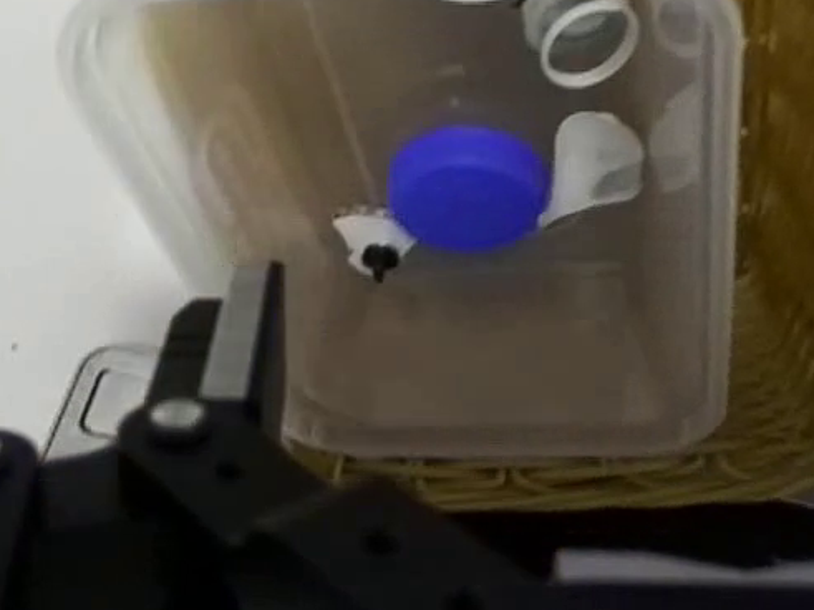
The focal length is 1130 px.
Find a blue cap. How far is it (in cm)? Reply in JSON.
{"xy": [469, 174], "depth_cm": 27.5}
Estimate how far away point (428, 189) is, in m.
0.28
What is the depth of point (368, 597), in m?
0.09
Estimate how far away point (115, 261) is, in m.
0.40
